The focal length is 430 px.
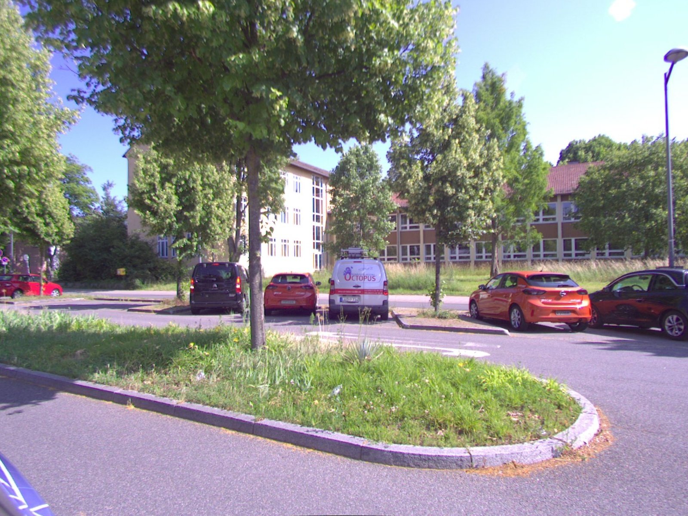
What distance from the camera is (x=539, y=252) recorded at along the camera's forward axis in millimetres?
49838

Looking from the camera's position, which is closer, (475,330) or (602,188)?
(475,330)

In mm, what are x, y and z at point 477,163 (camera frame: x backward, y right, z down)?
(-11166, 3481, -2393)

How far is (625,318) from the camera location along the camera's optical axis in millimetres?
9872

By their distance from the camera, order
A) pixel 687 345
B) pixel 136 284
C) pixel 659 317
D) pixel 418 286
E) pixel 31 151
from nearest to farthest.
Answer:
pixel 687 345
pixel 659 317
pixel 31 151
pixel 418 286
pixel 136 284

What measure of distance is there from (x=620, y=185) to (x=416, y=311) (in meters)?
20.0

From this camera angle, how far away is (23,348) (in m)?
6.82

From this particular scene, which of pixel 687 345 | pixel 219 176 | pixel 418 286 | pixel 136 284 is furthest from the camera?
pixel 136 284

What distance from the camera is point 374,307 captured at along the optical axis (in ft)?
39.7

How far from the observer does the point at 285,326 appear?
11.3 metres

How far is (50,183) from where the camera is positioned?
37.8ft

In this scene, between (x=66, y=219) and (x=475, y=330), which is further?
(x=66, y=219)

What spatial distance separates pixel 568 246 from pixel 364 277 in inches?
1730

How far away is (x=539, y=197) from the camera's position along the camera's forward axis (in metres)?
26.6

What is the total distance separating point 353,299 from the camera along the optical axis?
12.2 m

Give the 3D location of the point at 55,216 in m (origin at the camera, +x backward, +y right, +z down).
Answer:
(-22.63, -15.21, -2.15)

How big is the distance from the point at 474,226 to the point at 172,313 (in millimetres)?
10286

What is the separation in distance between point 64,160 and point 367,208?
88.0ft

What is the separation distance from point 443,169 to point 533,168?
19279 mm

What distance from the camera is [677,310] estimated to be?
28.1 ft

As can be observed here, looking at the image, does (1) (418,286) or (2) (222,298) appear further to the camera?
(1) (418,286)

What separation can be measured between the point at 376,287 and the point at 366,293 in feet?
1.12

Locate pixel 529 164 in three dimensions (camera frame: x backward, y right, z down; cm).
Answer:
(-2732, 1187, -576)
